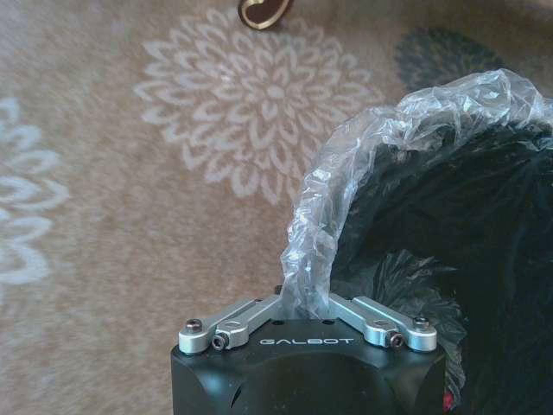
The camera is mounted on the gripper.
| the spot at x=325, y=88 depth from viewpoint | 64.5 centimeters. |
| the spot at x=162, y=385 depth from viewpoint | 37.7 centimeters. |
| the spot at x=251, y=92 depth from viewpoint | 59.2 centimeters. |
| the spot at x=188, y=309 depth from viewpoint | 41.8 centimeters. |
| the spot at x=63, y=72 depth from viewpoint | 50.6 centimeters. |
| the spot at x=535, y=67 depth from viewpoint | 89.5 centimeters. |
